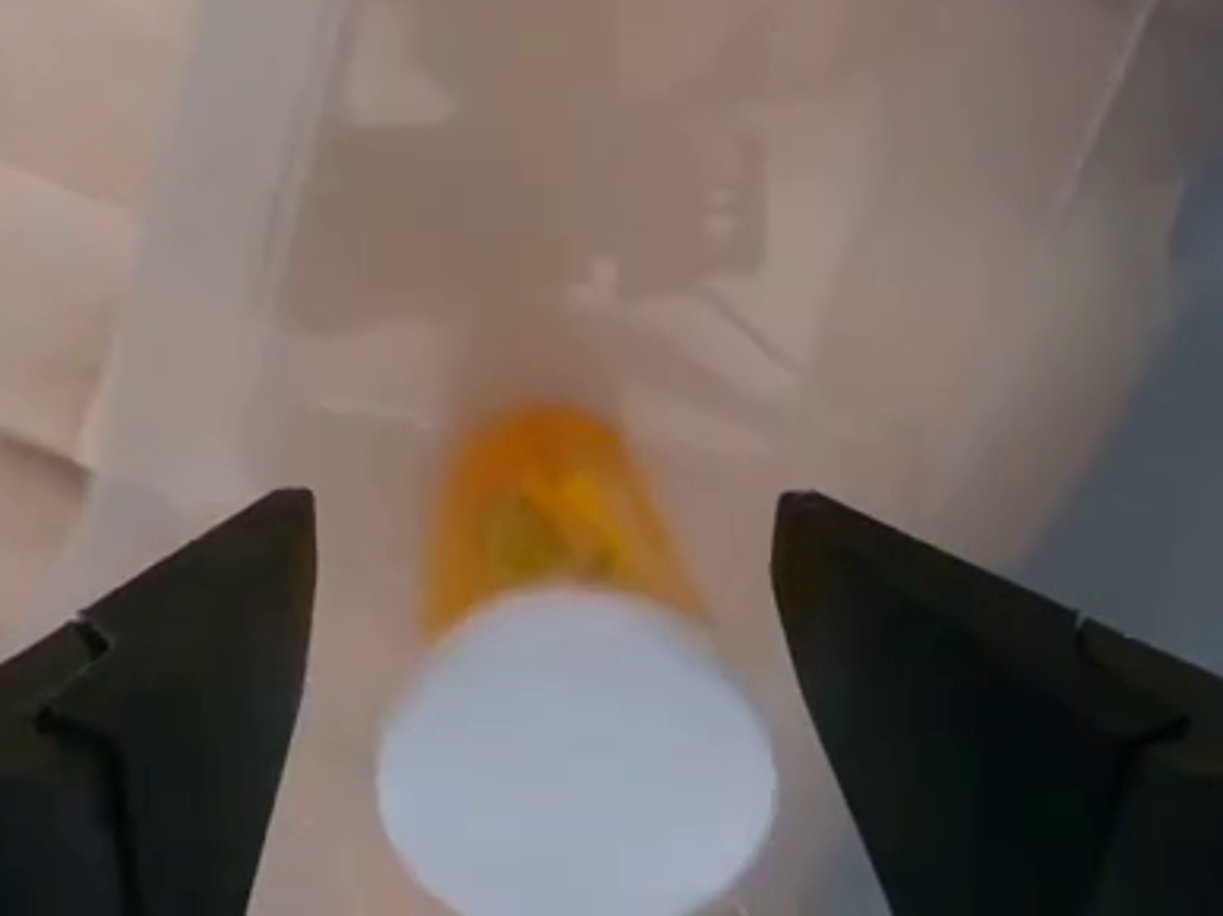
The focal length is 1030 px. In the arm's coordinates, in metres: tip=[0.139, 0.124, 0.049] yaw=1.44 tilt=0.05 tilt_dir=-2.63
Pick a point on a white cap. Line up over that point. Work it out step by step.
White cap: pixel (576, 772)
Where the gripper would land: (565, 530)
Gap right in the image ≈ 0.002 m
Gap up in the image ≈ -0.024 m
Image right, in the arm's axes = (cos(yaw), sin(yaw)) = (cos(1.44), sin(1.44)) = (0.130, 0.991)
Image up, in the arm's axes = (-sin(yaw), cos(yaw)) = (-0.991, 0.130)
Move = gap right * image right + gap up * image up = 0.002 * (0.130, 0.991) + (-0.024) * (-0.991, 0.130) = (0.024, -0.001) m
Goal = tip + move = (0.139, 0.124) + (0.024, -0.001) = (0.163, 0.123) m
Length of the move = sqrt(0.024^2 + (-0.001)^2) = 0.024 m
Already lined up (within 0.02 m)? 0.024 >= 0.02, so no
